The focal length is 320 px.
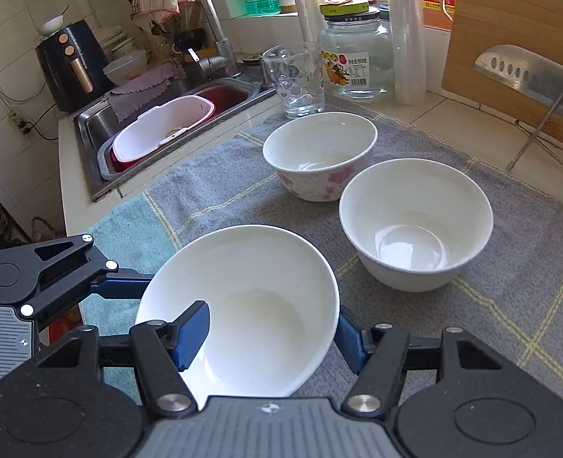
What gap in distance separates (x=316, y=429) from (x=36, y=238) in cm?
210.9

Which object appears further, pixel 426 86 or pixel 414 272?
pixel 426 86

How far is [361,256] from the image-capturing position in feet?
0.681

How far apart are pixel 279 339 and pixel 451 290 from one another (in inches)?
5.66

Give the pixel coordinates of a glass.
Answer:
(293,77)

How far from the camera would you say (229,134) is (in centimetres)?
45.7

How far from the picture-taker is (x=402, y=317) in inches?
8.34

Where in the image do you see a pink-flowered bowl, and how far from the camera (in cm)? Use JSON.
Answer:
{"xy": [319, 159], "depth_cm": 34.5}

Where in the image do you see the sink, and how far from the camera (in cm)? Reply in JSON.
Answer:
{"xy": [178, 111], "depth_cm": 63.0}

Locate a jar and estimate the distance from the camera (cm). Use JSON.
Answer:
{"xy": [356, 55], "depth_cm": 39.1}

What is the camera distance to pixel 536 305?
0.186 meters

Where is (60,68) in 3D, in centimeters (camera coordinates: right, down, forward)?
(-74.0, -55.1, 79.4)

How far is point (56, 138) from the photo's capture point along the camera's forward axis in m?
1.402

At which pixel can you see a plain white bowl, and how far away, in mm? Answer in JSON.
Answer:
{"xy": [415, 220], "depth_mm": 257}

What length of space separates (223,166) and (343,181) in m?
0.178

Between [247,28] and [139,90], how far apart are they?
427mm

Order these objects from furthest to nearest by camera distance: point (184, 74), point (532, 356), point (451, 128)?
point (184, 74), point (451, 128), point (532, 356)

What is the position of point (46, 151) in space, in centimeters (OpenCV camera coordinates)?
(-132.1, -44.7, 142.3)

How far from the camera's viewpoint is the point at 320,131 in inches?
13.12

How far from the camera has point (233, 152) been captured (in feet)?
1.338

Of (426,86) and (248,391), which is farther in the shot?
(426,86)

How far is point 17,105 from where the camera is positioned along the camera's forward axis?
1.208m
